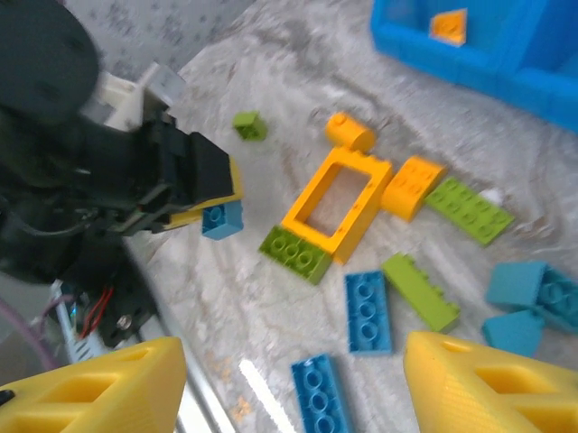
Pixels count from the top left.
Suppose a hand passes sideways just in front of the lens, blocking the blue brick at pixel column 223, row 218 earlier than the blue lego at pixel column 323, row 408. From which side, left or right, did it enter? left
When shrinking the frame from the left edge only, which survives the crop longest, the blue brick at pixel column 223, row 218 or the blue lego at pixel column 323, row 408? the blue lego
